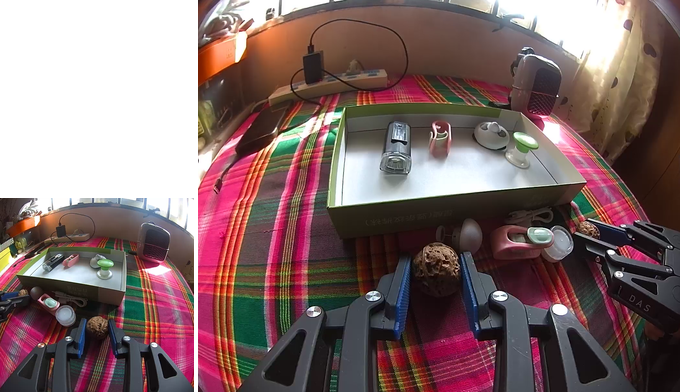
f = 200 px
Tell me the distance between the camera and the torch at (x=396, y=148).
1) 16.9cm 2) 27.6cm 3) 44.8cm
-> 1)
What's the range from the camera to the pink clip at (x=439, y=138)?
1) 20.5cm 2) 88.7cm 3) 42.6cm
-> 1)
In this photo, does the point at (x=542, y=184) lie less than 30cm from the point the shot was taken from?
1) Yes 2) No
-> 1)
is the point at (x=295, y=104) nearer to camera compared to the white round case at (x=491, y=133)
1) Yes 2) No
-> 2)
Guess how far the point at (x=510, y=308) is from the lens.
1) 6.7cm 2) 4.0cm 3) 2.4cm 4) 11.4cm
-> 1)
What distance is the point at (x=557, y=240) from the camera at?
1) 22.5cm 2) 13.7cm 3) 8.4cm 4) 5.1cm
-> 2)
Work out how far the point at (x=405, y=285) is from the camera's viewpoint.
1) 4.2cm 2) 2.0cm 3) 8.8cm 4) 0.9cm
-> 3)
Please tell me whether the point at (x=602, y=249) or the point at (x=286, y=95) is farther from the camera.
1) the point at (x=602, y=249) 2) the point at (x=286, y=95)
-> 2)
